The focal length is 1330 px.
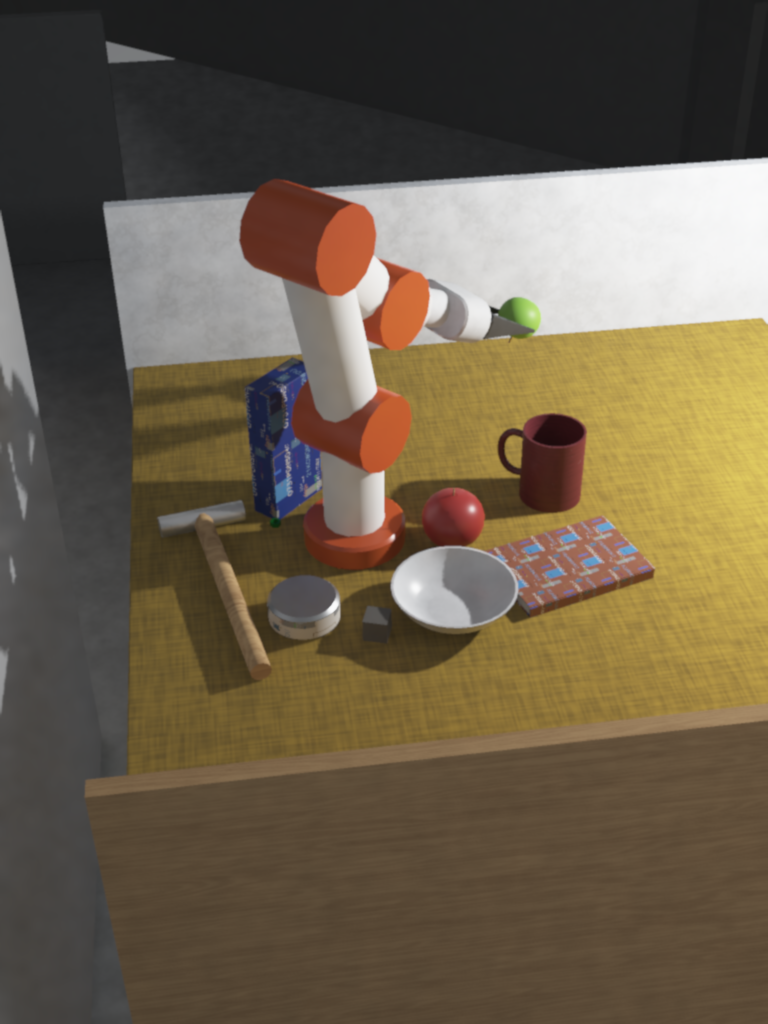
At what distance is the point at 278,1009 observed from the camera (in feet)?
4.442

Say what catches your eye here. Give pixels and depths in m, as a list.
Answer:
- can [304, 607]: 1.556 m
- book [572, 565]: 1.644 m

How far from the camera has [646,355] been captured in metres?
2.084

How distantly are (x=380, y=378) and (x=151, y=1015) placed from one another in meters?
1.023

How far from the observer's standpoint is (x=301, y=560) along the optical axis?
5.518ft

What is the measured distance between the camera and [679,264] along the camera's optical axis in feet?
6.891

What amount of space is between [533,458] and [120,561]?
1.479 meters

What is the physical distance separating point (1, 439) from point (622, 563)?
0.813 meters

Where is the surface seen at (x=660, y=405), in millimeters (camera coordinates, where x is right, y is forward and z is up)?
(407, 1966, 157)

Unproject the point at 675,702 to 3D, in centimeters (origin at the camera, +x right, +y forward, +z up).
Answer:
(32.2, 147.4, -21.0)

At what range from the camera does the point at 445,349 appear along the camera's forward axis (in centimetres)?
210.5

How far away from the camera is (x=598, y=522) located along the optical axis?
1.714m

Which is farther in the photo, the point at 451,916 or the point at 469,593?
the point at 469,593

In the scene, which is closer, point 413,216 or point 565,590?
point 565,590

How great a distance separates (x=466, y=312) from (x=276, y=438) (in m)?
0.288

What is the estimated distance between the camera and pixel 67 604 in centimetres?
222.9

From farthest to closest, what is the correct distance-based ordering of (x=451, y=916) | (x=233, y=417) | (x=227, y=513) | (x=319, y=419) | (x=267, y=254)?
(x=233, y=417) > (x=227, y=513) > (x=319, y=419) > (x=267, y=254) > (x=451, y=916)

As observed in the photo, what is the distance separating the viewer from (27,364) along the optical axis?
79.88 inches
